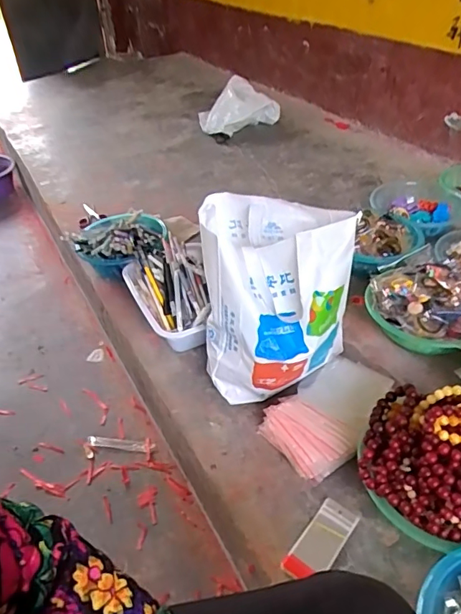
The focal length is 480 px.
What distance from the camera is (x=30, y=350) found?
1294mm

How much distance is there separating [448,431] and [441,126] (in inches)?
48.99

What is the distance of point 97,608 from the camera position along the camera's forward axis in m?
0.325

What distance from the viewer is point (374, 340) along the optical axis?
952 mm

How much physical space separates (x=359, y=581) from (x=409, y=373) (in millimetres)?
535

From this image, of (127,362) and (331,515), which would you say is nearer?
(331,515)

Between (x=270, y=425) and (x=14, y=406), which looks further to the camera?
(x=14, y=406)

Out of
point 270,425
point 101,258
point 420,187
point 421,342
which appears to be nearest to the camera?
point 270,425

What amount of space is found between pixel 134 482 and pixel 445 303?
0.702 metres

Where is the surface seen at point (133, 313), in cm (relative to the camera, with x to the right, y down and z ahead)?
(-21.0, 1.4, 104.0)

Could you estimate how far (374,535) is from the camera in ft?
2.184

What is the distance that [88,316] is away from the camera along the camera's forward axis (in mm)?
1383

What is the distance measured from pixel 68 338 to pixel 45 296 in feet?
0.839

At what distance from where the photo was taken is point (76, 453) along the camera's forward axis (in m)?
1.033

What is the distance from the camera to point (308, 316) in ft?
2.448

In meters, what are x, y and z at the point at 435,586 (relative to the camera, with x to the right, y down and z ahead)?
(0.241, 0.330, 0.565)

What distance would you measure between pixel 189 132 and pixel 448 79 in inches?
37.47

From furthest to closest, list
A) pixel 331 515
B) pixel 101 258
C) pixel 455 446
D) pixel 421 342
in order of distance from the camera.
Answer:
pixel 101 258, pixel 421 342, pixel 331 515, pixel 455 446

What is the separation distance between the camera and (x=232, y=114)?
1.776 meters

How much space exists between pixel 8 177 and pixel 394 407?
6.650 feet

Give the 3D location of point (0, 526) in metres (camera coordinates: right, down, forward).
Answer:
(-0.144, 0.137, 0.300)

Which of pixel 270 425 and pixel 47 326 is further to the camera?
pixel 47 326

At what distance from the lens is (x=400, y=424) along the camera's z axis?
0.673m
